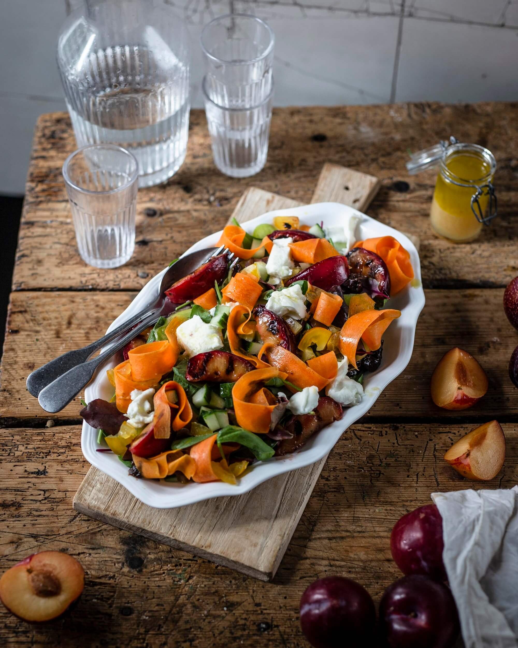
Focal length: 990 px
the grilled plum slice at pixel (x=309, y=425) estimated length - 0.058 m
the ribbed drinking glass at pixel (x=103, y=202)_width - 0.059 m
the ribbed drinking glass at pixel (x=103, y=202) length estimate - 0.113 m
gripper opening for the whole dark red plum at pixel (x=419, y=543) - 0.046 m
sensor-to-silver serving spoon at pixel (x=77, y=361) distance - 0.768 m
